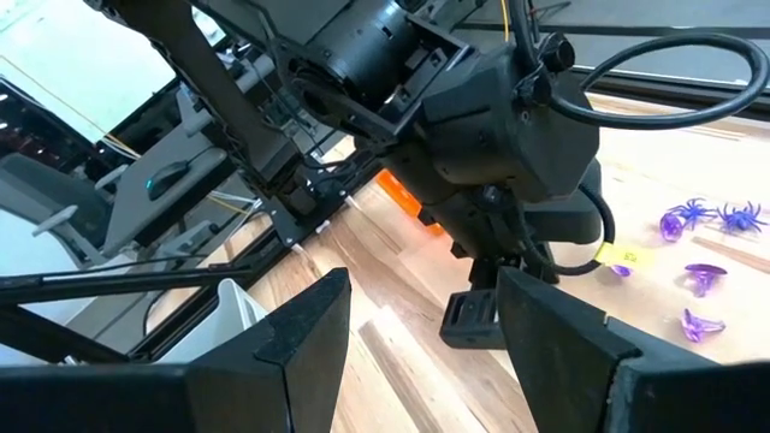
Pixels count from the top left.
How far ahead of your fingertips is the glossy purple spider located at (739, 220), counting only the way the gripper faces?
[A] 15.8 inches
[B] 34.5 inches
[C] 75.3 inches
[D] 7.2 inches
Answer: [D] 7.2 inches
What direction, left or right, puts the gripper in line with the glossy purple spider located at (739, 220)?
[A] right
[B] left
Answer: [A] right
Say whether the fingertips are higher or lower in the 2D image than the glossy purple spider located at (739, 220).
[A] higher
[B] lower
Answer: [B] lower
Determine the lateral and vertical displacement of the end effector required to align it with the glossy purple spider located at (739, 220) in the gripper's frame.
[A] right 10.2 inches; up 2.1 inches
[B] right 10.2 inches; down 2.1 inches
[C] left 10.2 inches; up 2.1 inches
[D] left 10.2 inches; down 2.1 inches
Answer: [B] right 10.2 inches; down 2.1 inches
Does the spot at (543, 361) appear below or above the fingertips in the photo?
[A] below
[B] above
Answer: [A] below
